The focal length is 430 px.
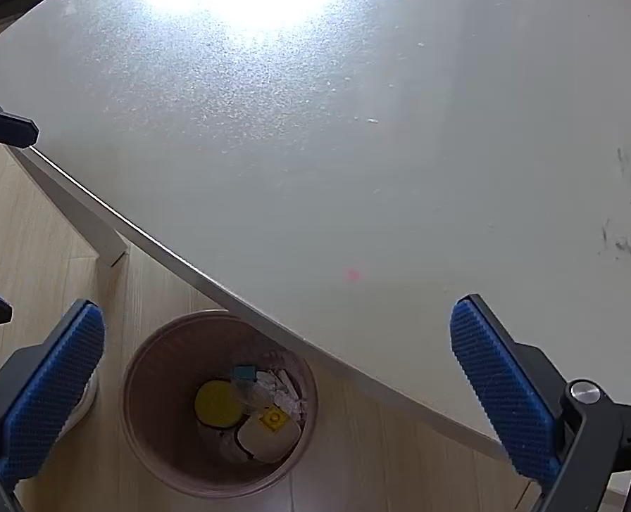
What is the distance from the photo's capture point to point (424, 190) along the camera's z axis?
24.5cm

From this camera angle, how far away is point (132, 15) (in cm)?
34.7

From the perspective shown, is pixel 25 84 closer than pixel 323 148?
No

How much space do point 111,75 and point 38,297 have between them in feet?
1.89

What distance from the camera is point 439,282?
21.9cm

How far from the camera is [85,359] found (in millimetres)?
97

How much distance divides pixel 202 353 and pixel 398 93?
42.1 centimetres

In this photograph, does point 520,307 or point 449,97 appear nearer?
point 520,307

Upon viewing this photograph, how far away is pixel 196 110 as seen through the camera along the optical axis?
0.28m

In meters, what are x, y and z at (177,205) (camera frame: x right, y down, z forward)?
(-0.082, -0.029, 0.246)

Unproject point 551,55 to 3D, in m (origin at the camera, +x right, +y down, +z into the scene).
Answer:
(0.205, -0.157, 0.297)

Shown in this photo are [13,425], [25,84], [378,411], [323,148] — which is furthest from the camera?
[378,411]

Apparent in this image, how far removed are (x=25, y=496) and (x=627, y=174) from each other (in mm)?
899

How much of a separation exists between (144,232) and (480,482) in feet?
1.94

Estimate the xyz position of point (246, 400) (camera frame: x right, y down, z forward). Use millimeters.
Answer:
(-95, 212, 598)

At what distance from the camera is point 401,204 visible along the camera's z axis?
0.24m

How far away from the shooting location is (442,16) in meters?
0.32

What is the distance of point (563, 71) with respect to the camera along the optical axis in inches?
11.39

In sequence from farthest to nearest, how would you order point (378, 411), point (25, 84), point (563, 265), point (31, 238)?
point (31, 238) > point (378, 411) > point (25, 84) > point (563, 265)

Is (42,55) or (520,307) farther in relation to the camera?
(42,55)

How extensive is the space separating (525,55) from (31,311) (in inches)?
33.37

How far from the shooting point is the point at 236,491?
377 millimetres

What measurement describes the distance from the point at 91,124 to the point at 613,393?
1.252 feet
